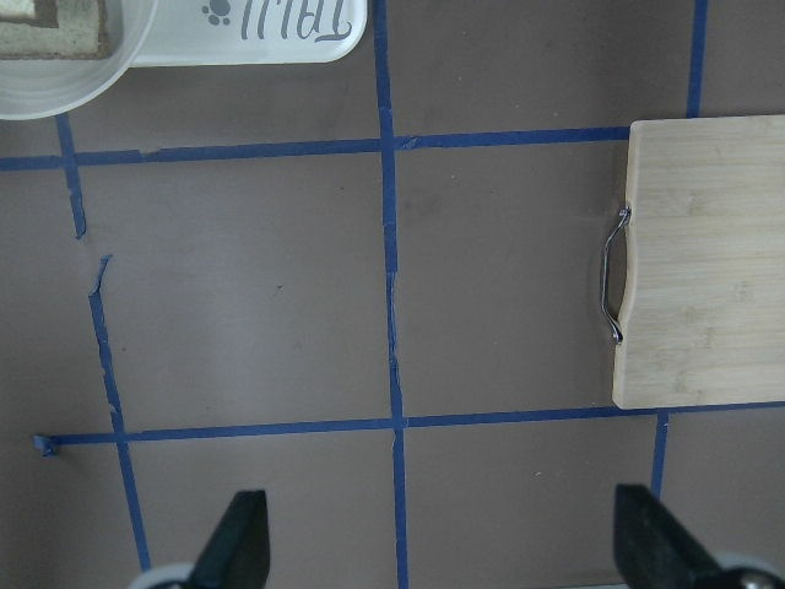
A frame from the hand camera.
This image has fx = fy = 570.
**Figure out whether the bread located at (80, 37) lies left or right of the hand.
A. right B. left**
B.

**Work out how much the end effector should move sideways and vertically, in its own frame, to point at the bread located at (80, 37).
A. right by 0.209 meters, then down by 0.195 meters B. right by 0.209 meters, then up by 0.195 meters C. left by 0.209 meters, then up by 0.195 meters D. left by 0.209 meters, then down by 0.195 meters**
C.

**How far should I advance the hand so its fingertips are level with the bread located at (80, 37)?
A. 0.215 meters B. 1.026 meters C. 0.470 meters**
A.

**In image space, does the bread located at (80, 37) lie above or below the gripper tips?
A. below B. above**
B.

